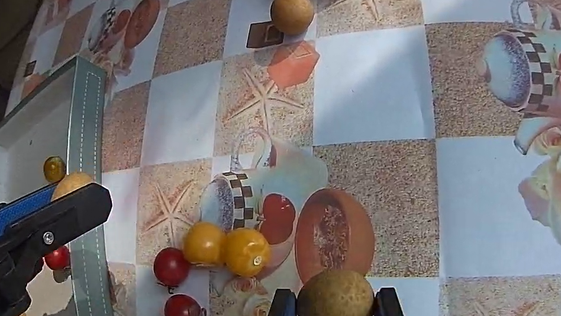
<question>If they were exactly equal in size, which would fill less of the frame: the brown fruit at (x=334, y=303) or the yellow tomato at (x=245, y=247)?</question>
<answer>the yellow tomato</answer>
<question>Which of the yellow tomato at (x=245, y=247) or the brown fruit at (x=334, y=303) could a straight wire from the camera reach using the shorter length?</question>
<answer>the brown fruit</answer>
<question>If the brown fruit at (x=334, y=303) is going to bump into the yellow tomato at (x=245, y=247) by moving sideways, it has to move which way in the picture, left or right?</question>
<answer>left</answer>
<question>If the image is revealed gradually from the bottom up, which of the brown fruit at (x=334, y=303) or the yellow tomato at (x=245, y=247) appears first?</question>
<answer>the brown fruit</answer>
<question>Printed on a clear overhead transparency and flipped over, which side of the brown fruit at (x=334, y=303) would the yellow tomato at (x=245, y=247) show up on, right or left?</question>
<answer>right</answer>
